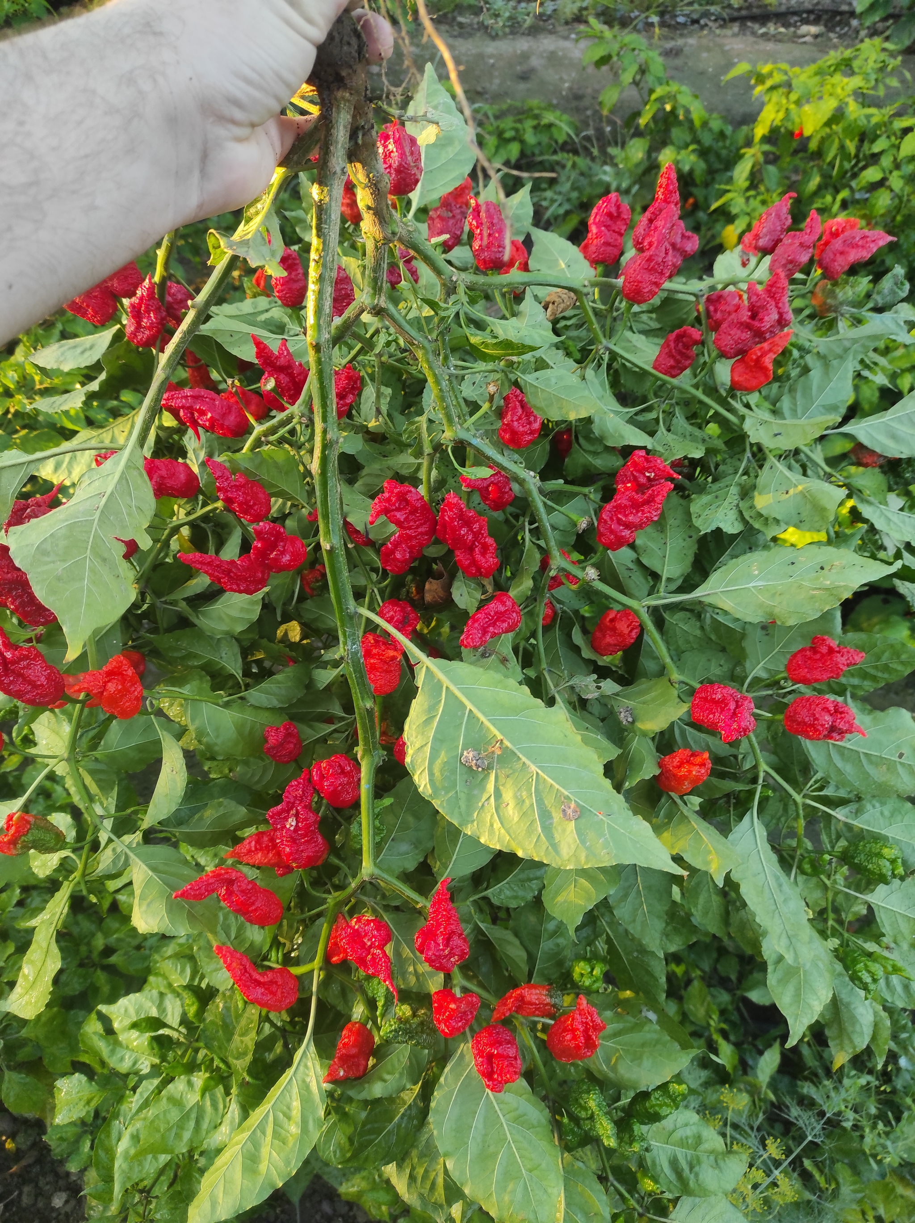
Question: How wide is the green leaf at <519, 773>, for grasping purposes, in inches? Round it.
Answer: around 3 inches

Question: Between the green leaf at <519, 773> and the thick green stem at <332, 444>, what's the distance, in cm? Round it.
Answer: around 17 centimetres

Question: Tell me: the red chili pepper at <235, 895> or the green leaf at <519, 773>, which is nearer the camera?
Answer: the green leaf

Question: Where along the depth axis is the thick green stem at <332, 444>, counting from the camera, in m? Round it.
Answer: around 0.39 metres

